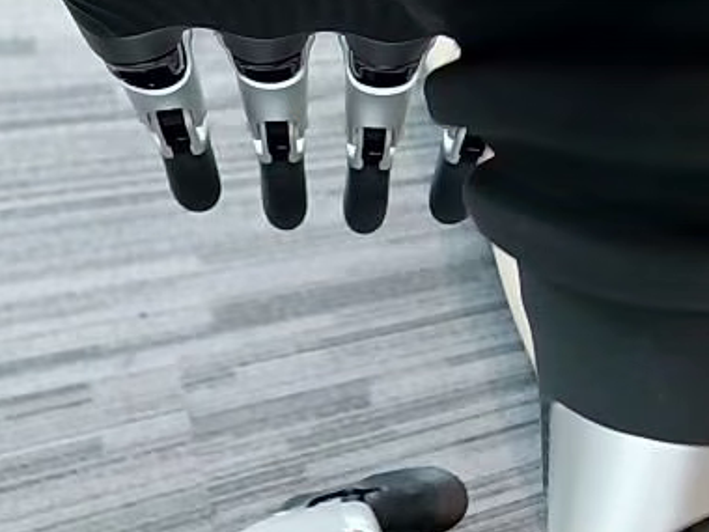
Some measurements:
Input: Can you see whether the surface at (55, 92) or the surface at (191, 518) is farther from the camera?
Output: the surface at (55, 92)
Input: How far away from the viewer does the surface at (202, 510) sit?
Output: Estimated at 550 mm.
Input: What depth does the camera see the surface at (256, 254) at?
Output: Depth: 676 mm.
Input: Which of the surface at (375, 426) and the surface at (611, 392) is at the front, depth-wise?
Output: It looks like the surface at (611, 392) is nearer.
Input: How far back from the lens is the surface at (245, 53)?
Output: Estimated at 139 mm.
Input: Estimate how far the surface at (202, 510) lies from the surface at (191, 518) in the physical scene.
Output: It's about 13 mm.
